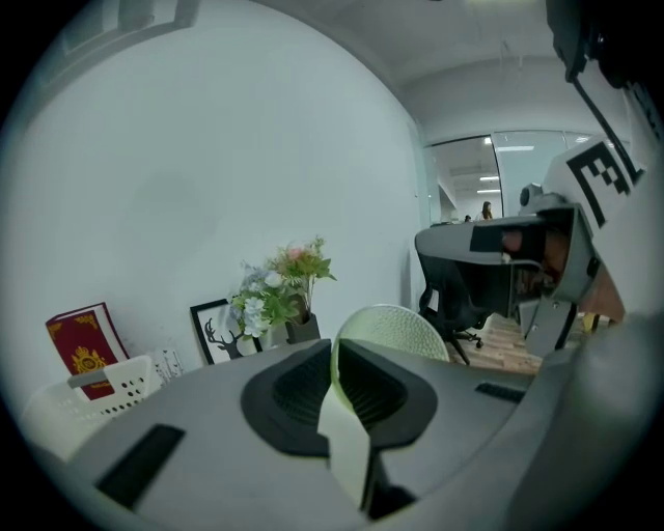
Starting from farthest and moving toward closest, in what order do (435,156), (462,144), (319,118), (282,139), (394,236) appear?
(435,156) > (462,144) > (394,236) > (319,118) > (282,139)

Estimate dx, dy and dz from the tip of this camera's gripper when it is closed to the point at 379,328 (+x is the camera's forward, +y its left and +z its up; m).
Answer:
(0.019, -0.031, -0.004)

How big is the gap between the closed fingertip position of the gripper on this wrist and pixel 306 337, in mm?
367

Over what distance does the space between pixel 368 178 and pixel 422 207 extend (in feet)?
3.572

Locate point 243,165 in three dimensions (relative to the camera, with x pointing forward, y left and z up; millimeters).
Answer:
(368, 261, 279)

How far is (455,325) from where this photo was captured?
0.926 meters

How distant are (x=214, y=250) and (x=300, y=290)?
0.259m

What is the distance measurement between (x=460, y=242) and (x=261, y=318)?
335mm

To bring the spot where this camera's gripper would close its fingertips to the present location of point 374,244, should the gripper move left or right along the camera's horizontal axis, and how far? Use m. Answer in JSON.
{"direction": "right", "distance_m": 0.211}

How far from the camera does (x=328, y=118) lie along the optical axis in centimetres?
56.6

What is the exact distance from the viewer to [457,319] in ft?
3.014

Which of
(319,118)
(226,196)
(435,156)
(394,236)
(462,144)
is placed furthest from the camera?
(435,156)

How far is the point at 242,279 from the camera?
397 mm

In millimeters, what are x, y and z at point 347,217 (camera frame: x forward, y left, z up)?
(685, -55, 205)

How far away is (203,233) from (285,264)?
0.229 metres

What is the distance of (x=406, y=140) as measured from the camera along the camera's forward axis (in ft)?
4.086

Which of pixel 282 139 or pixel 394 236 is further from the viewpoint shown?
pixel 394 236

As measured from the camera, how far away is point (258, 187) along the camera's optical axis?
409 millimetres

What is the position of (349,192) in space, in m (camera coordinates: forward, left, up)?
(0.687, -0.066, 0.327)

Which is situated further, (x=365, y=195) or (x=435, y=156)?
(x=435, y=156)

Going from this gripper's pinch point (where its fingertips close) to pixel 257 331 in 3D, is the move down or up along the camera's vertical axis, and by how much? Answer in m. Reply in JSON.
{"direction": "down", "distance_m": 0.086}

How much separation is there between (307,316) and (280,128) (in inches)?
25.03

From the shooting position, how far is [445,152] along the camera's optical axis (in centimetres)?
205.1

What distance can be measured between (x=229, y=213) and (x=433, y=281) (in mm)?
1298

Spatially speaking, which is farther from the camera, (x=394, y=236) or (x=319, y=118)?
(x=394, y=236)

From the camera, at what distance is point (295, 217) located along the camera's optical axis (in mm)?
506

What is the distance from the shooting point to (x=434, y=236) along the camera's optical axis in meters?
0.121
